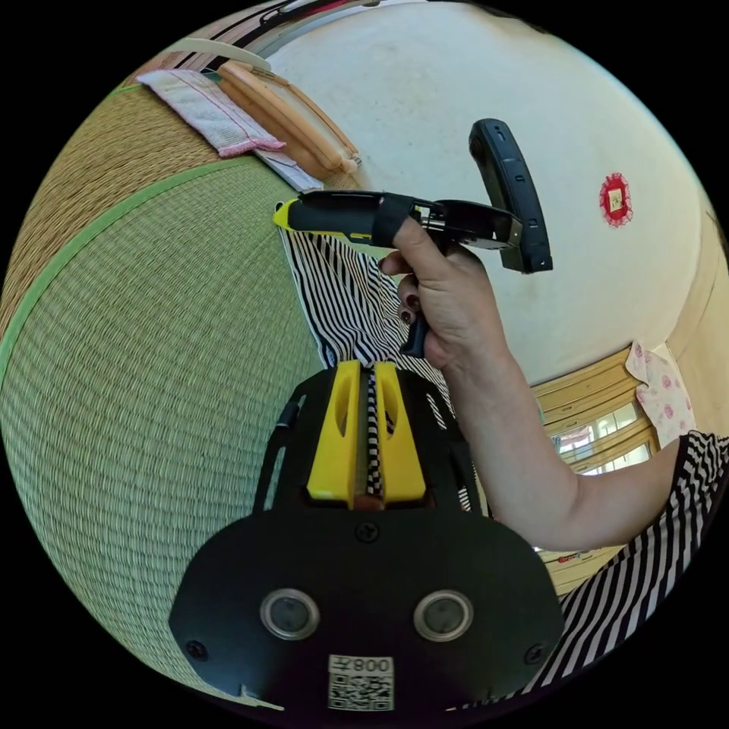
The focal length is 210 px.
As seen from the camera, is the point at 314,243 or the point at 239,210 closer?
the point at 239,210

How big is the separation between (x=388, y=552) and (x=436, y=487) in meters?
0.03

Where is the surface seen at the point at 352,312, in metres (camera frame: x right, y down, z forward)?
(-0.017, -0.069, 0.247)

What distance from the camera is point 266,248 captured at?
6.16 inches

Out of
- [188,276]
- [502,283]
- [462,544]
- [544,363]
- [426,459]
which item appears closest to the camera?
[462,544]

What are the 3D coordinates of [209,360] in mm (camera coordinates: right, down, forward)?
(-87, -6, 98)

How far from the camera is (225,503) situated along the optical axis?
0.08 meters

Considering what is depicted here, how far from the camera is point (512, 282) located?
798mm

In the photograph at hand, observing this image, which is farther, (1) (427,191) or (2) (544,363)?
(2) (544,363)

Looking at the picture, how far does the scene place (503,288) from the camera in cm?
83.6

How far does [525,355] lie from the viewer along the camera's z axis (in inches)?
49.32

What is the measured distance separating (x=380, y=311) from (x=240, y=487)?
289 millimetres

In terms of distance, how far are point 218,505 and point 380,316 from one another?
29.6 cm

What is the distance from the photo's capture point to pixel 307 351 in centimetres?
17.1

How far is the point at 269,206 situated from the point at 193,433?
0.23 meters

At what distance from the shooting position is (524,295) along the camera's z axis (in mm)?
846

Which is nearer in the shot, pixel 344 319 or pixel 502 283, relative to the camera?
pixel 344 319

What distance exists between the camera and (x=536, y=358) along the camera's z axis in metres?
1.27

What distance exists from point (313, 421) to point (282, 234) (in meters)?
0.20

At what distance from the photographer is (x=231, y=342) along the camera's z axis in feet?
0.37

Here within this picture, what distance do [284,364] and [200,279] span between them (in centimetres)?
8.1

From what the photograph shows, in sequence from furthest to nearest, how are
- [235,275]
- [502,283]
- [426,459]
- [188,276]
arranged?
[502,283]
[235,275]
[188,276]
[426,459]

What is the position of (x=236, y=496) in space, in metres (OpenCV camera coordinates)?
(-0.068, 0.065, 0.086)
